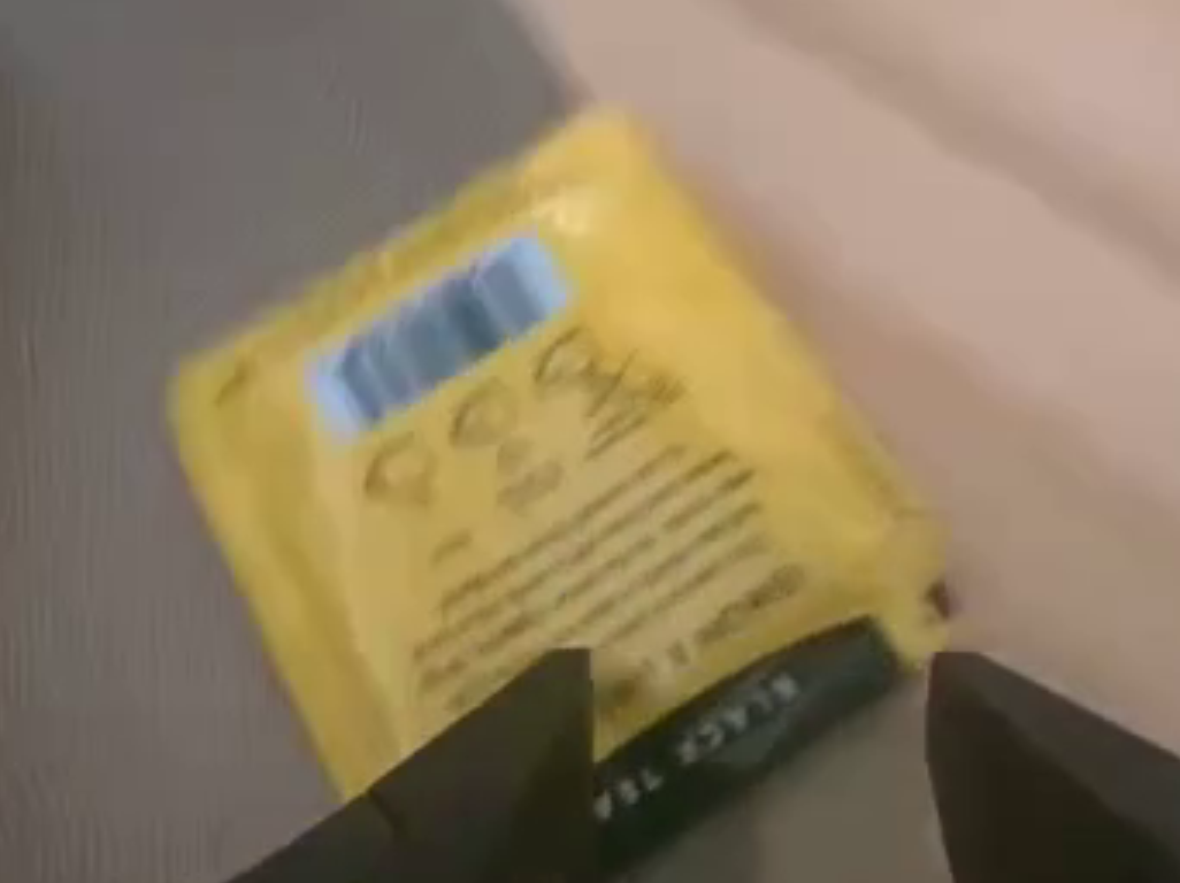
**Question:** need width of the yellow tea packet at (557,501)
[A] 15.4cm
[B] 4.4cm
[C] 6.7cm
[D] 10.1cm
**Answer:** [C]

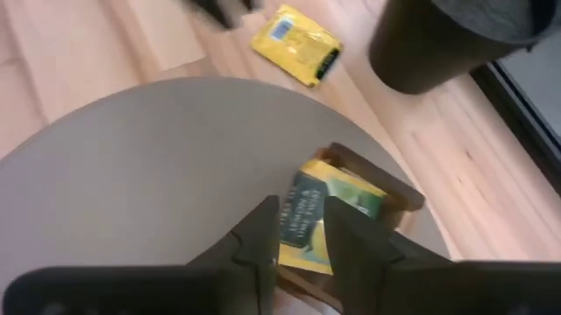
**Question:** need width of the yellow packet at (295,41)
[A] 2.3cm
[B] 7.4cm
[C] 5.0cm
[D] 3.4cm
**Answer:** [B]

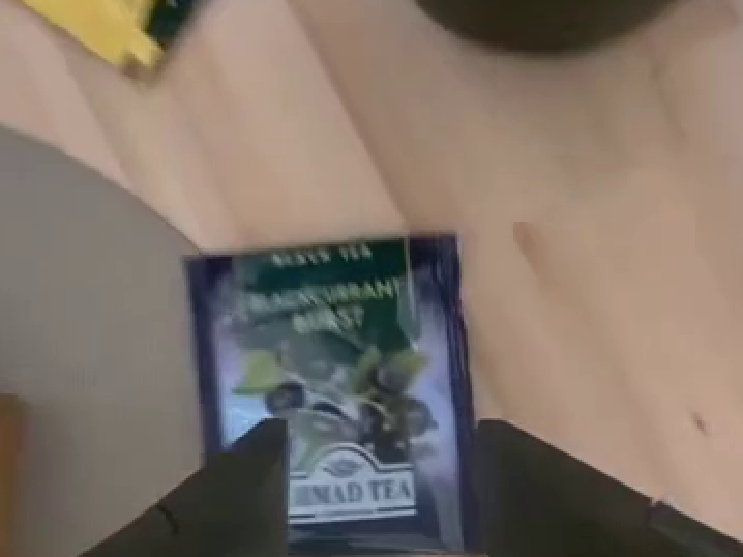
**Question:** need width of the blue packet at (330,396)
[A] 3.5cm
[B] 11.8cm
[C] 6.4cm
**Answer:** [C]

